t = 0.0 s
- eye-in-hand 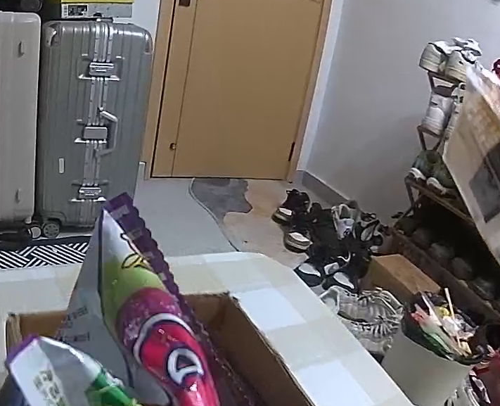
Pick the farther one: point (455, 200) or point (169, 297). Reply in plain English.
It's point (455, 200).
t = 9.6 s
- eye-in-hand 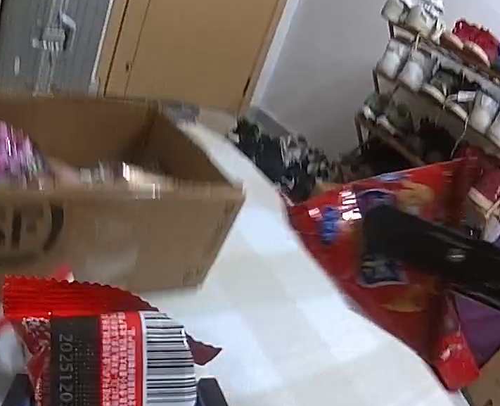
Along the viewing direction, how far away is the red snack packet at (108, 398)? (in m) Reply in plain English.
0.09 m, roughly.
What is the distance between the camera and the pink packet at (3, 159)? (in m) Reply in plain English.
Somewhere near 0.35 m.
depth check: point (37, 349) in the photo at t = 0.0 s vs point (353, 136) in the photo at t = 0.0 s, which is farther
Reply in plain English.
Point (353, 136) in the photo at t = 0.0 s sits farther back.
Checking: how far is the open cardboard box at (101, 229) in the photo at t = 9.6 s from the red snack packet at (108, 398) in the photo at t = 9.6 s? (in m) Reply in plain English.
My estimate is 0.25 m.
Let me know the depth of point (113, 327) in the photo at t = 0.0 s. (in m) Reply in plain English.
It's 0.10 m away.
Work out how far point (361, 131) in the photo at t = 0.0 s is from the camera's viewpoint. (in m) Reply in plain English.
It's 3.34 m away.
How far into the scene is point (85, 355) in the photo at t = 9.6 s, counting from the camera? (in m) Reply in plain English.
0.10 m, roughly.
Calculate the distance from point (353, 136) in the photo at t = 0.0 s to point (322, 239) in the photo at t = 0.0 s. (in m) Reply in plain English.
About 1.14 m, straight-line.
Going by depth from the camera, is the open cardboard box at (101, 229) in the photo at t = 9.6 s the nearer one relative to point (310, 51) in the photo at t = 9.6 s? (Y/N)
Y.
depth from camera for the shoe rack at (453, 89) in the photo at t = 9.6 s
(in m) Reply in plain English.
2.09 m, roughly.
